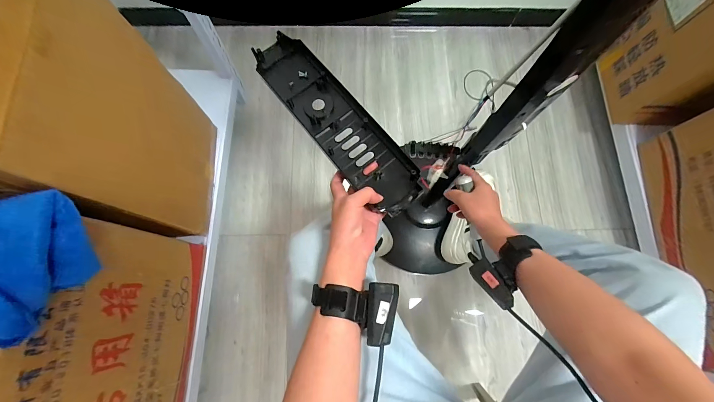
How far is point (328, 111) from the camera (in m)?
0.475
